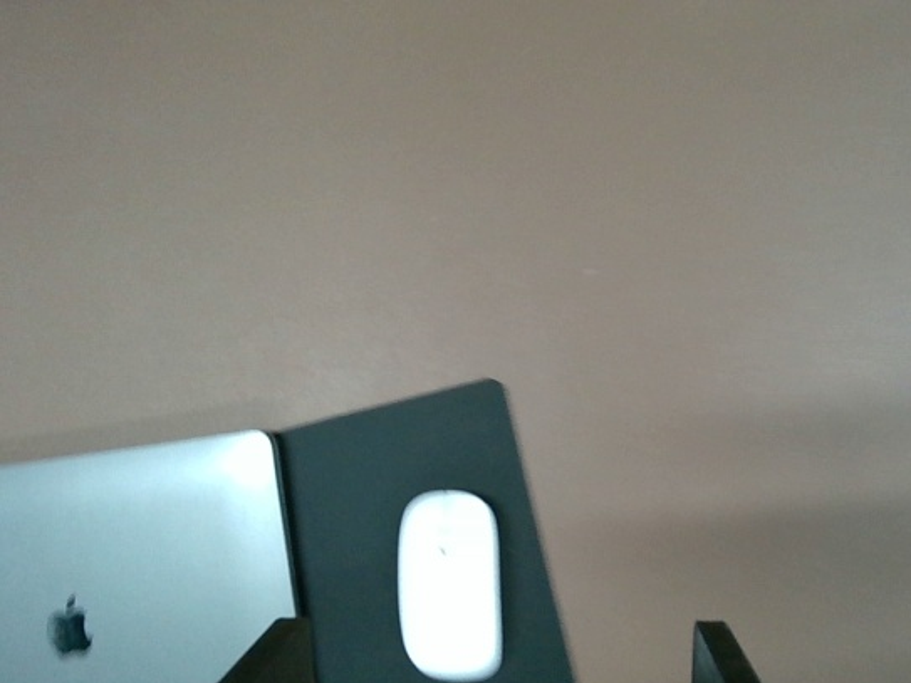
<question>Taking horizontal pixel position as a number rising toward the right, does the white mouse score higher than the dark apple logo?
(a) no
(b) yes</question>
<answer>(b) yes</answer>
<question>Starting at the white mouse in the picture, which direction, left or right, leads horizontally to the dark apple logo?
(a) left
(b) right</question>
<answer>(a) left</answer>
